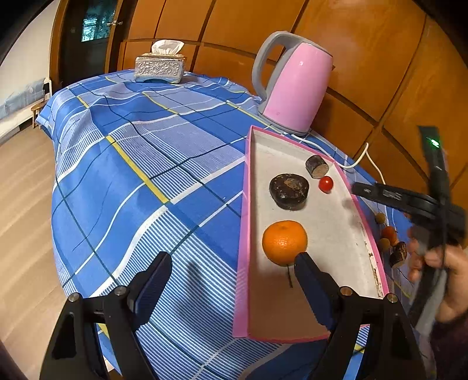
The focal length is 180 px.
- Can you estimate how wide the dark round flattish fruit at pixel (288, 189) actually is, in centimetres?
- 4.7 cm
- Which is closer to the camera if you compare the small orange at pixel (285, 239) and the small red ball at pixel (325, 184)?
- the small orange
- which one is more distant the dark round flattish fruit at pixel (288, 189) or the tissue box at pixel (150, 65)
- the tissue box
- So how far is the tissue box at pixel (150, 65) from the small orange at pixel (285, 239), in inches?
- 24.8 in
